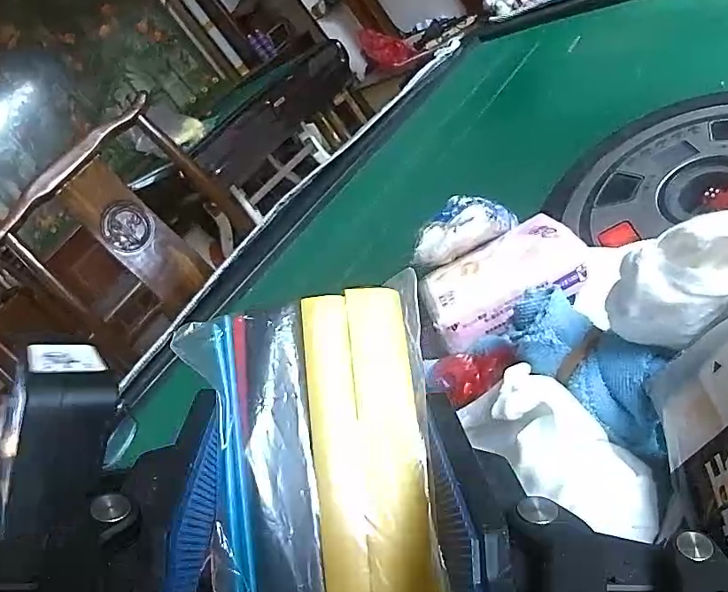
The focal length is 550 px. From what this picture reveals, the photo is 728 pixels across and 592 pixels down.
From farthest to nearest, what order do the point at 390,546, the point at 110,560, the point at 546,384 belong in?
the point at 546,384, the point at 390,546, the point at 110,560

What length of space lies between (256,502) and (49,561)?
4.7 centimetres

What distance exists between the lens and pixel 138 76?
3.056m

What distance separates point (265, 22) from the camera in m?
3.283

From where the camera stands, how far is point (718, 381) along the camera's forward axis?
127 mm

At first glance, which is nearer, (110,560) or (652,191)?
(110,560)

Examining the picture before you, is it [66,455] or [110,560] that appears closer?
[110,560]

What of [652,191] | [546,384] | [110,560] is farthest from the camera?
[652,191]

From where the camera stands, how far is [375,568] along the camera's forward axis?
9.6 centimetres

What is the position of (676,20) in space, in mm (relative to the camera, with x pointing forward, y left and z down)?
(417, -310, -260)

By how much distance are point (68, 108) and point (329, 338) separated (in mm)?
3478

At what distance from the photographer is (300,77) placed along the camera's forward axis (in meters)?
1.976

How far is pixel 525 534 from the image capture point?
7.4 centimetres

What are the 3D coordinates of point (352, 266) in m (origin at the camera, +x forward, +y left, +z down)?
(0.428, 0.009, -0.023)

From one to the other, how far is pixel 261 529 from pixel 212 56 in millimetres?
3727

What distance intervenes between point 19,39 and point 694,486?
3704mm

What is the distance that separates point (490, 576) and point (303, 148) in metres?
2.394

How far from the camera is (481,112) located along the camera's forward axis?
51.3cm

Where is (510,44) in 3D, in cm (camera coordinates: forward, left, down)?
(63.2, -19.4, -31.9)

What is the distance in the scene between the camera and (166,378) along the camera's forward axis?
469 millimetres

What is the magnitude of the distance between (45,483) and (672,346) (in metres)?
0.190

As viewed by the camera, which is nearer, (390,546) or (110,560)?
(110,560)

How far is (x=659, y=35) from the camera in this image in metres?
0.416
